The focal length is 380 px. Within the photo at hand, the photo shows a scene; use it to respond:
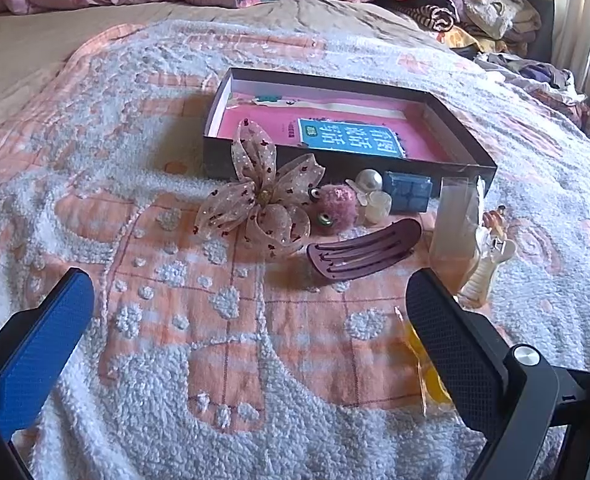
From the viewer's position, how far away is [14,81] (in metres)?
0.484

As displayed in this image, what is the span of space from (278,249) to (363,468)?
159mm

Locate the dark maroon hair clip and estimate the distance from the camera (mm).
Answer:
(364, 252), 291 mm

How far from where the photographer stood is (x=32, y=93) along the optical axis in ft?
1.474

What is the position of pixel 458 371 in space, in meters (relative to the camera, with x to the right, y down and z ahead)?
(0.040, 0.034, 0.085)

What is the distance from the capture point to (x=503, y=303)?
0.276 meters

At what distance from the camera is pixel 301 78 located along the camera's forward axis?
0.500 m

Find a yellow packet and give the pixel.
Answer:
(416, 348)

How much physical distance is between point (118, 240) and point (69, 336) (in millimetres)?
193

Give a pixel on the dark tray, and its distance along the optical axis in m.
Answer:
(348, 165), 0.338 m

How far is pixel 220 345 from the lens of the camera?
227 millimetres

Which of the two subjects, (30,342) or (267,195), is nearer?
(30,342)

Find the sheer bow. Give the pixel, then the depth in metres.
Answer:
[261, 202], 0.292 metres

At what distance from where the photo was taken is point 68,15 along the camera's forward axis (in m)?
0.949

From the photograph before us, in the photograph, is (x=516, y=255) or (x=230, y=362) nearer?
(x=230, y=362)

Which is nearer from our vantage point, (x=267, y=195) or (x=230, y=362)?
(x=230, y=362)

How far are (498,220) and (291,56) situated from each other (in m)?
0.523

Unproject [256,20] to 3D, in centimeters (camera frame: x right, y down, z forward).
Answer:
(-10.1, -63.0, 97.5)

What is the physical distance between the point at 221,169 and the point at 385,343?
206mm

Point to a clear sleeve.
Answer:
[457, 224]

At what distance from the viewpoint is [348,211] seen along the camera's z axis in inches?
11.68

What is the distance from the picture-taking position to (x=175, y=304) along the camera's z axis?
0.238m
